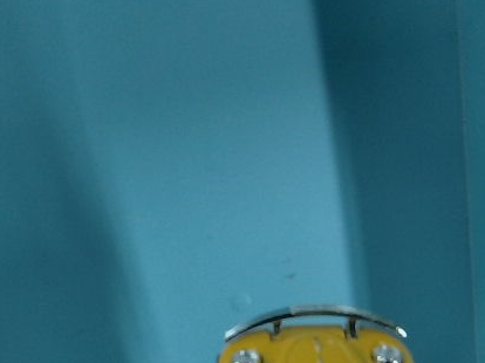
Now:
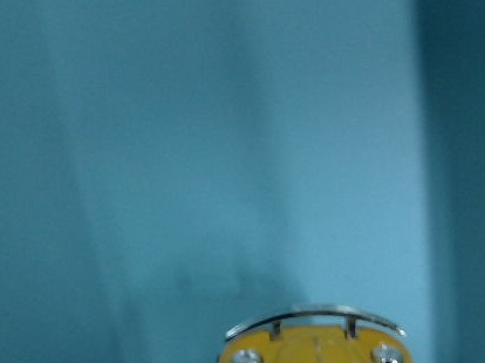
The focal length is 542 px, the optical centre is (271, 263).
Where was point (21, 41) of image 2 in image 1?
[58, 61]
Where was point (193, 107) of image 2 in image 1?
[173, 102]
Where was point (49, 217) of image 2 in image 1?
[77, 179]
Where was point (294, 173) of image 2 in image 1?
[244, 146]
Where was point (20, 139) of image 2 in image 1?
[57, 127]
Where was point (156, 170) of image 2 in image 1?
[149, 145]
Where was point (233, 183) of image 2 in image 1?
[202, 153]
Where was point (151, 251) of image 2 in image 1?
[148, 202]
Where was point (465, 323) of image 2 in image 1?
[371, 251]
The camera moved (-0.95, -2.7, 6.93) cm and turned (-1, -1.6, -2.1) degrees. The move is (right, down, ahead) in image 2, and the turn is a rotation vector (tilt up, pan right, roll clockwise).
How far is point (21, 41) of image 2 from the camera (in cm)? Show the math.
Match in image 1: (58, 61)
Lens distortion: small
Corrected for the turn = (58, 61) rotated by (1, 1.6, 2.1) degrees = (82, 45)
Parallax in x = 82 - 21 = 61 px
Pixels from centre = 82 - 271 = -189 px
Depth = (focal length × move right - pixels from centre × move ahead) / parallax = (542 × (-0.95) - (-189) × 6.93) / 61 = (-514.9 - (-1309.77)) / 61 = 794.87 / 61 = 13.0 cm
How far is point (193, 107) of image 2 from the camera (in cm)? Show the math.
Match in image 1: (173, 102)
Lens distortion: small
Corrected for the turn = (173, 102) rotated by (1, 1.6, 2.1) degrees = (194, 89)
Parallax in y = 89 - 107 = -18 px
Pixels from centre = 89 - 263 = -174 px
Depth = (focal length × move down - pixels from centre × move ahead) / parallax = (542 × (-2.7) - (-174) × 6.93) / (-18) = (-1463.4 - (-1205.82)) / (-18) = -257.58 / (-18) = 14.3 cm
